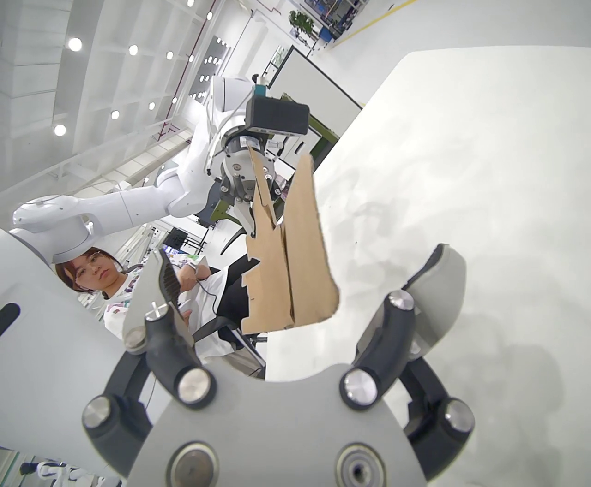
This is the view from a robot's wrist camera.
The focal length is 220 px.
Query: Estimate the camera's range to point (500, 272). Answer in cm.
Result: 17.3 centimeters
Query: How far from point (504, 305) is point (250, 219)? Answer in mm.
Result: 265 millimeters
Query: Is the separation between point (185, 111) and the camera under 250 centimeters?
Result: No
